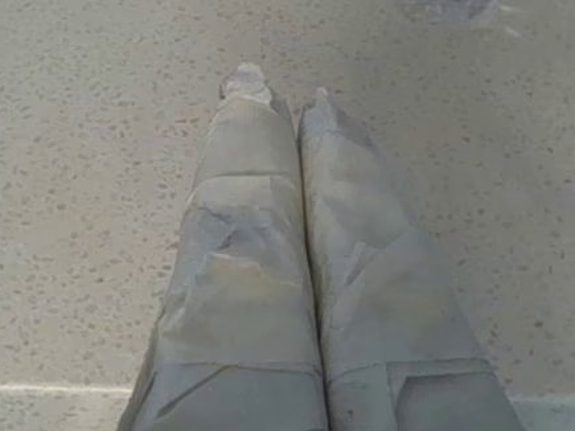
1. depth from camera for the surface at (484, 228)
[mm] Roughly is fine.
351
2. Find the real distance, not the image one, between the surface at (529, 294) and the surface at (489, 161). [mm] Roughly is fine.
64
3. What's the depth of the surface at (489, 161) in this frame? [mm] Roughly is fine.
372
